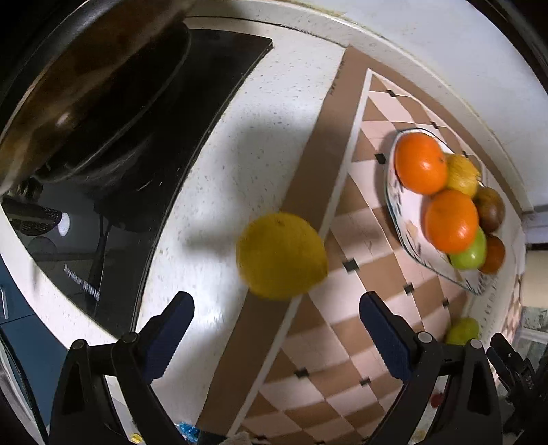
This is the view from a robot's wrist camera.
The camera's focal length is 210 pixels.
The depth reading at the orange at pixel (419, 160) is 145 millimetres.
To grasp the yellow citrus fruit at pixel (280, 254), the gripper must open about 56 millimetres.
